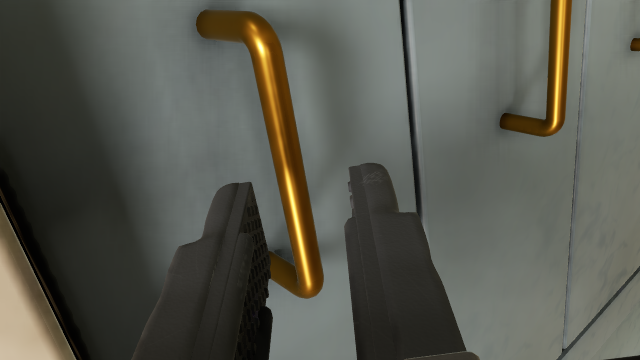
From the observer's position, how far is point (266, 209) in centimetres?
21.9

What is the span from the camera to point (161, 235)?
0.191 m

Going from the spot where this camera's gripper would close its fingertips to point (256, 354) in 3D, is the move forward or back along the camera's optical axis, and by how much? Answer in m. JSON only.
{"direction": "back", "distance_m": 0.035}

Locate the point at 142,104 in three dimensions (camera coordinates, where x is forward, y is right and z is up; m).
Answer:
(0.174, -0.058, 0.025)

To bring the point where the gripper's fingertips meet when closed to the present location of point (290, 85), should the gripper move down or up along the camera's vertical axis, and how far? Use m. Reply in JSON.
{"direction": "up", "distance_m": 0.048}

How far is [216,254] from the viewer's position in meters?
0.115

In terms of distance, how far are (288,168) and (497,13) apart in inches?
7.09

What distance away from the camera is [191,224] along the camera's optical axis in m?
0.198

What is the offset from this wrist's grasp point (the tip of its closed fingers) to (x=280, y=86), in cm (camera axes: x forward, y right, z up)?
(1.0, -0.9, 3.9)

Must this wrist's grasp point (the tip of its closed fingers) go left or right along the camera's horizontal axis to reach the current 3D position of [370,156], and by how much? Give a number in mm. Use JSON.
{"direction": "right", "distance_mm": 28}

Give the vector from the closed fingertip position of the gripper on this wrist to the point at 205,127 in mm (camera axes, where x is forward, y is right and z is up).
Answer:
(38, -38, 29)

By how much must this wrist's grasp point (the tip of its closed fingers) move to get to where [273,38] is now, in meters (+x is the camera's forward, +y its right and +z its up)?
(0.005, -0.010, 0.053)

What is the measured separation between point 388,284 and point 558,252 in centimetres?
37.7

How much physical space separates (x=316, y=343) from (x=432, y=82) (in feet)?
0.468

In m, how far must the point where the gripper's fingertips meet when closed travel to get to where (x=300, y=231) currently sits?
0.033

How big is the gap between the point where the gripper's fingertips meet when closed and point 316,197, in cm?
8.3

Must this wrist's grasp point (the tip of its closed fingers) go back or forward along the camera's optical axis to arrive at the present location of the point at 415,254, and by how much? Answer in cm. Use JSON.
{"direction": "back", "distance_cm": 4.9}

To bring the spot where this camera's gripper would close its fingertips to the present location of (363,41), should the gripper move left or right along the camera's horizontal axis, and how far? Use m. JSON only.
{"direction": "right", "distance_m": 0.022}

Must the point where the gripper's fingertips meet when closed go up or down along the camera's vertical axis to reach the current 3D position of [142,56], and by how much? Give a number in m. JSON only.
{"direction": "up", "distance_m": 0.050}

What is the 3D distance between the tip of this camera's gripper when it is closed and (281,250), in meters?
0.081
